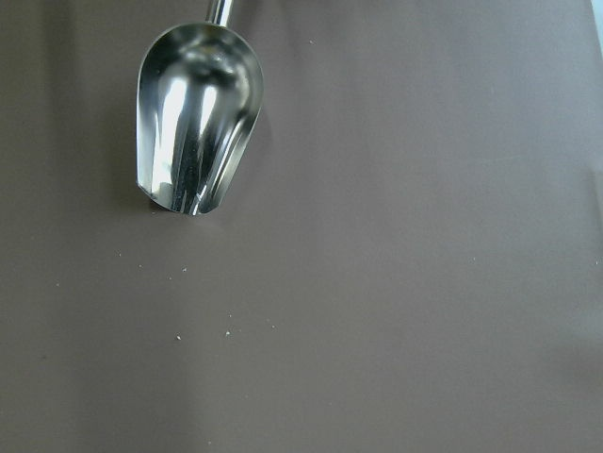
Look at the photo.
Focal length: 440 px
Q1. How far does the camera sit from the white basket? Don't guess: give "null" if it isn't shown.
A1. null

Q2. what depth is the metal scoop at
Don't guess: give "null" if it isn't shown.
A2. Its depth is about 35.1 centimetres.

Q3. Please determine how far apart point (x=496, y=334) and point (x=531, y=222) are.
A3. Around 10.5 centimetres.

